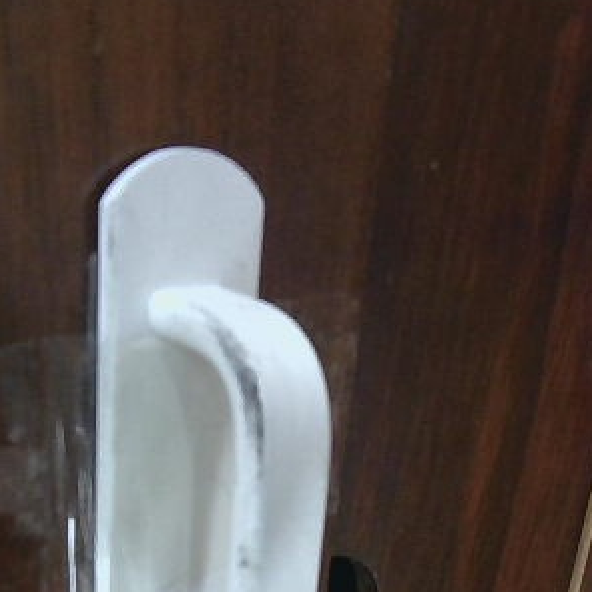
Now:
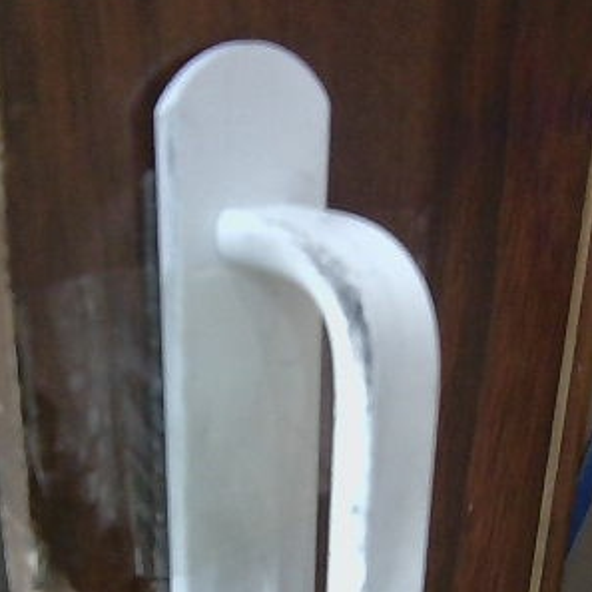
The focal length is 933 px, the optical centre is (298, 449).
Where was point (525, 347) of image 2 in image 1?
[564, 453]
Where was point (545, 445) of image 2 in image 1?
[574, 549]
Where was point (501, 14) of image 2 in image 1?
[571, 125]
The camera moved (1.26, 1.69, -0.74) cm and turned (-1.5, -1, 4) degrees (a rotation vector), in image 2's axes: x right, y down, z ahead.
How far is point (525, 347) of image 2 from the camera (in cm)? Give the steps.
In image 1: (564, 453)
Lens distortion: small
Corrected for the turn = (564, 453) rotated by (1.5, 1, -4) degrees = (581, 409)
Disparity in y = 409 − 347 = 62 px
Pixels from centre = 409 − 449 = -40 px
Depth = (focal length × move down − pixels from centre × move ahead) ÷ disparity = (933 × 1.69 − (-40) × (-0.74)) ÷ 62 = (1576.77 − 29.6) ÷ 62 = 1547.17 ÷ 62 = 25.0 cm
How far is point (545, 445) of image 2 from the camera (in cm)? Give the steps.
In image 1: (574, 549)
Lens distortion: small
Corrected for the turn = (574, 549) rotated by (1.5, 1, -4) degrees = (597, 505)
Disparity in y = 505 − 445 = 60 px
Pixels from centre = 505 − 449 = 56 px
Depth = (focal length × move down − pixels from centre × move ahead) ÷ disparity = (933 × 1.69 − 56 × (-0.74)) ÷ 60 = (1576.77 − (-41.44)) ÷ 60 = 1618.21 ÷ 60 = 27.0 cm
